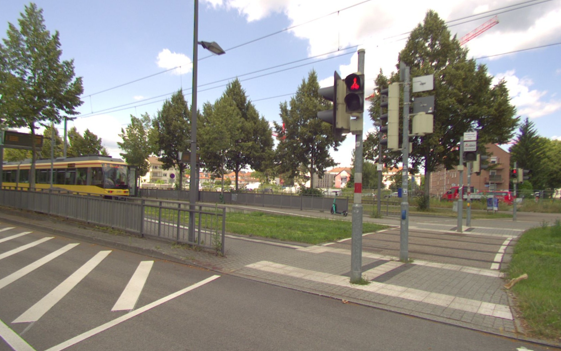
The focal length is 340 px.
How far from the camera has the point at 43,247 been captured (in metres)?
7.59

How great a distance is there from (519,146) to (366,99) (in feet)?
313

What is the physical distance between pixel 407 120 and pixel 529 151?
90.6 metres

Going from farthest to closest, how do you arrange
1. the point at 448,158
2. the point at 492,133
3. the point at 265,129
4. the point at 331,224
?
the point at 265,129
the point at 448,158
the point at 492,133
the point at 331,224

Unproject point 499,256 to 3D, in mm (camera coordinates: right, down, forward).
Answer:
(4915, 1784, 8085)

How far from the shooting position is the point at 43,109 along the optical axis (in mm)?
13184

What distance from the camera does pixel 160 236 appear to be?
8.67m

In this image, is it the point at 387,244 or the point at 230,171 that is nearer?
the point at 387,244

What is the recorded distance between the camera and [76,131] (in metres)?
61.5

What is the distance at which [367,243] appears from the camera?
371 inches

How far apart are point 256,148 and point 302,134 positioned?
246 inches

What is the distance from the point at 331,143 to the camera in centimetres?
3347

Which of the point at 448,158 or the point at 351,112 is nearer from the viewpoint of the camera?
the point at 351,112

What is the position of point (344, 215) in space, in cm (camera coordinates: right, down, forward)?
(322, 196, 1766)

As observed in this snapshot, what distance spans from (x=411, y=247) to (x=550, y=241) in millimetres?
4674

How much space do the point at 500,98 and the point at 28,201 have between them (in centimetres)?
2662

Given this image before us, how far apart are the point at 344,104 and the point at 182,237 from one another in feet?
18.5

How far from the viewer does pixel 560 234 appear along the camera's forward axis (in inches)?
461

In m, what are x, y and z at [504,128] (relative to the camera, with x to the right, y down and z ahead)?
(14.87, -3.03, 24.07)

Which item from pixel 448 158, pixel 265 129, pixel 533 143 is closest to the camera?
pixel 448 158

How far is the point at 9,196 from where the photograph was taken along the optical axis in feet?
45.8

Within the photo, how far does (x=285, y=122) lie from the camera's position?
103 feet

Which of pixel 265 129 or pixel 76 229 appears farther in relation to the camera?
pixel 265 129
